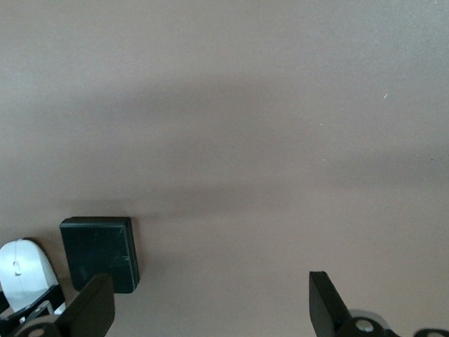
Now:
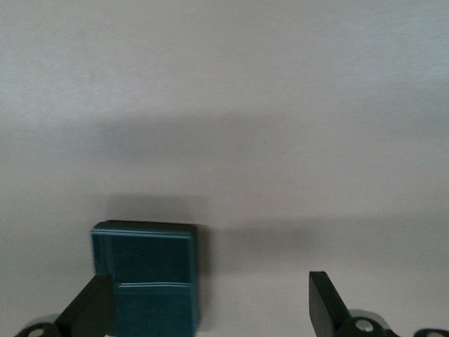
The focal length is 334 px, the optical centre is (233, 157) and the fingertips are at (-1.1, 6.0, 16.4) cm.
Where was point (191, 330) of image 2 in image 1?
[132, 285]
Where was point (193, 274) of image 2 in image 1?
[130, 250]
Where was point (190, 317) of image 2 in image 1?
[130, 277]
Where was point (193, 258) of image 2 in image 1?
[129, 239]
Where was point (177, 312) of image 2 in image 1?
[122, 274]
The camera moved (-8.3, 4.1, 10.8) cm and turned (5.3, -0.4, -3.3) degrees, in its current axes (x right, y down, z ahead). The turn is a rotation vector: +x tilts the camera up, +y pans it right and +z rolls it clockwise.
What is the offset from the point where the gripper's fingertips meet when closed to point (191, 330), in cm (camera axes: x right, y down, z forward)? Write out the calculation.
Same point in image 1: (132, 285)
Lens distortion: small
With the camera's turn undone = (132, 285) rotated by (-5.3, 0.4, 3.3) degrees = (122, 315)
Parallax in x = 122 - 191 = -69 px
Pixels from centre = 122 - 233 = -111 px
Depth = (focal length · move right - pixels from centre · move ahead) / parallax = (334 · (-8.3) - (-111) · 10.8) / (-69) = (-2772.2 - (-1198.8)) / (-69) = -1573.4 / (-69) = 22.8 cm
Right of the camera = (x - centre x) · depth / focal length = (191 - 233) · 22.8 / 334 = -2.9 cm
Down from the camera = (y - centre y) · depth / focal length = (330 - 157) · 22.8 / 334 = 11.8 cm
From the fingertips = (right, down, depth) - fingertips = (-2.9, 11.8, 22.8) - (-1.1, 6.0, 16.4) = (-1.8, 5.8, 6.4) cm
Would closing now pinch that exact spot? no
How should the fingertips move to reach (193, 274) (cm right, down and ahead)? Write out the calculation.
Same point in image 1: (130, 250)
Lens distortion: small
With the camera's turn undone = (130, 250) rotated by (-5.3, 0.4, 3.3) degrees = (123, 278)
Parallax in x = 123 - 193 = -70 px
Pixels from centre = 123 - 233 = -110 px
Depth = (focal length · move right - pixels from centre · move ahead) / parallax = (334 · (-8.3) - (-110) · 10.8) / (-70) = (-2772.2 - (-1188)) / (-70) = -1584.2 / (-70) = 22.6 cm
Right of the camera = (x - centre x) · depth / focal length = (193 - 233) · 22.6 / 334 = -2.7 cm
Down from the camera = (y - centre y) · depth / focal length = (274 - 157) · 22.6 / 334 = 7.9 cm
From the fingertips = (right, down, depth) - fingertips = (-2.7, 7.9, 22.6) - (-1.1, 6.0, 16.4) = (-1.6, 1.9, 6.2) cm
Would closing now pinch that exact spot? no
